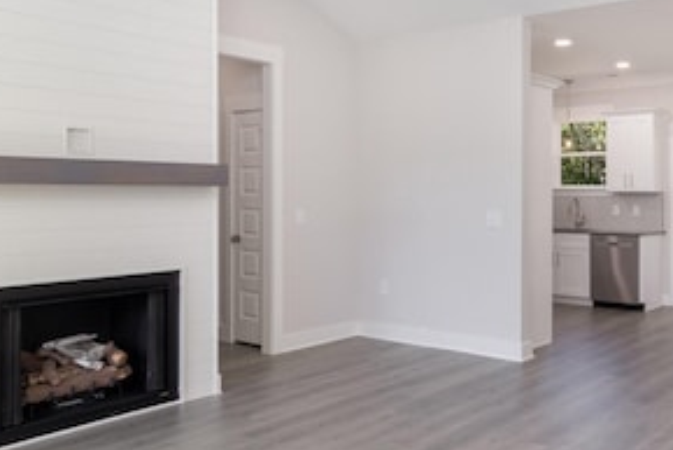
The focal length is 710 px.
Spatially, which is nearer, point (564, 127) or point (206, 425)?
point (206, 425)

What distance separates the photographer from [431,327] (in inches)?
243

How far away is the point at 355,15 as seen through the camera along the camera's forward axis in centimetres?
629

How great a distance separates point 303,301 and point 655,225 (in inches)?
170

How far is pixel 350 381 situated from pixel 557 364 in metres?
1.61

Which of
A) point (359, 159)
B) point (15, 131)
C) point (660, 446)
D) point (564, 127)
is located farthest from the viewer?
point (564, 127)

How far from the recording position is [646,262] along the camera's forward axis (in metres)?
7.66

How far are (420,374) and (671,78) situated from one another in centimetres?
496

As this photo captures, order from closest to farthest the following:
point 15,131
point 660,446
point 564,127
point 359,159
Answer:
point 660,446
point 15,131
point 359,159
point 564,127

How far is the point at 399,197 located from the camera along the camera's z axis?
642cm

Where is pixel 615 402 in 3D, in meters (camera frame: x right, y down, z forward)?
(1.78, 1.14, 4.28)

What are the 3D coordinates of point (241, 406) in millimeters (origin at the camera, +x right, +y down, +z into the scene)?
(-554, 1130, 4663)

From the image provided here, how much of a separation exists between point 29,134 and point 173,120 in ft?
2.75

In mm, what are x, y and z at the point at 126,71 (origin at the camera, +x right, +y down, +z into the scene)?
(-1196, -920, 4560)

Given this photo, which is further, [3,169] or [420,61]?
[420,61]

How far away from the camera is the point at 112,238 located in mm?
4526

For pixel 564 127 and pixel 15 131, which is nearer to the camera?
pixel 15 131

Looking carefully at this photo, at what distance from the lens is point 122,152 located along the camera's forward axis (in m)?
4.56

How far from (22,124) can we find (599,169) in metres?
6.48

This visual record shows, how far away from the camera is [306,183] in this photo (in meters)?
6.35

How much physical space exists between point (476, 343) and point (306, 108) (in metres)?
2.51

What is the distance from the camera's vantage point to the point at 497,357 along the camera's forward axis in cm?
561

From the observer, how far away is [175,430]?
428 cm
